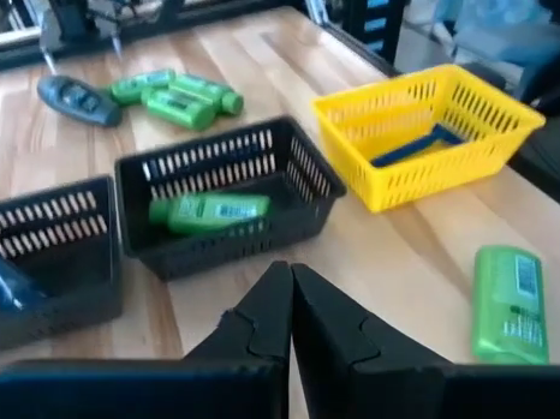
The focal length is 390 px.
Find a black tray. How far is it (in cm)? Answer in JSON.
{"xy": [260, 160], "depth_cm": 36.0}
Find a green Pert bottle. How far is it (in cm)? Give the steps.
Pixel: (508, 300)
Opposite edges: (474, 304), (543, 304)
Apparent size = 543 - 474 = 69 px
Real size ≈ 4.3 cm
Distance from the camera = focal length × real size / apparent size = 390 × 4.3 / 69 = 24.3 cm
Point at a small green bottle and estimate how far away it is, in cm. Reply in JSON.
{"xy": [174, 106], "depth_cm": 44.3}
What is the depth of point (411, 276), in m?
0.282
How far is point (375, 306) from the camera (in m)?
0.268
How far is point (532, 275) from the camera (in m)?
0.248
